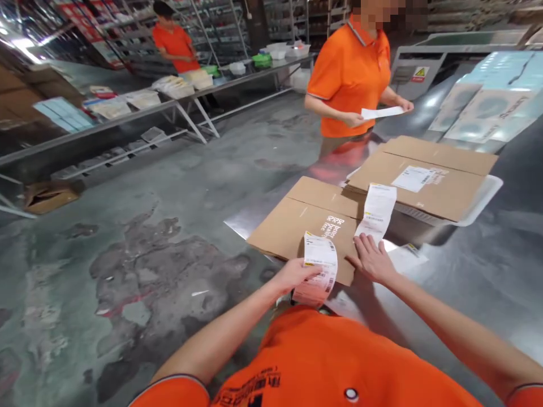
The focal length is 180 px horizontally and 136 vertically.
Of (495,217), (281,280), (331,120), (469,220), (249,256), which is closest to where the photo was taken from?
(281,280)

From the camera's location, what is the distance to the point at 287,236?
1.714 feet

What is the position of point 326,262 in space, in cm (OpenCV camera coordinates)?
(12.5, 17.5, 39.0)

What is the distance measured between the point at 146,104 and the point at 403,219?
260.4cm

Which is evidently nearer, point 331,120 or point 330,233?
point 330,233

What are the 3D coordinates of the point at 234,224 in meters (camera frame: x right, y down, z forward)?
(-0.325, 0.249, 1.654)

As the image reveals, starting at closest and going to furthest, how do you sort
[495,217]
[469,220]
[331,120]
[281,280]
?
[281,280]
[469,220]
[495,217]
[331,120]

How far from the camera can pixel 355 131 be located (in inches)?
38.03

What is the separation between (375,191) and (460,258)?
38.0 cm

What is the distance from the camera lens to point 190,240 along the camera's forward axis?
1.668 meters

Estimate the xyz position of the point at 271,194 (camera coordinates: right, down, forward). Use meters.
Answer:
(0.005, -0.116, 1.782)

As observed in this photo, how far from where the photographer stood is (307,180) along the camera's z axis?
635 mm

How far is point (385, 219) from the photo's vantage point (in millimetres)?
479

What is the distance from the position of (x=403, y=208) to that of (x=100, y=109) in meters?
2.707

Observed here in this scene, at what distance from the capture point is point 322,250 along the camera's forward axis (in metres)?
0.418

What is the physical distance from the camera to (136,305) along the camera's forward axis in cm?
135.1

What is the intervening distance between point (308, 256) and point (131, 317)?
1.612 meters

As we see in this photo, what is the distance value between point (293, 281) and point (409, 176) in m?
0.521

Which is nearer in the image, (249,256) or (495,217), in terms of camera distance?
(495,217)

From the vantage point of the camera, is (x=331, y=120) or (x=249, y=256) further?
(x=249, y=256)

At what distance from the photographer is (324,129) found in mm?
1029

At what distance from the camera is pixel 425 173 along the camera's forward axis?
20.06 inches

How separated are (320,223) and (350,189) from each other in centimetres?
18.6
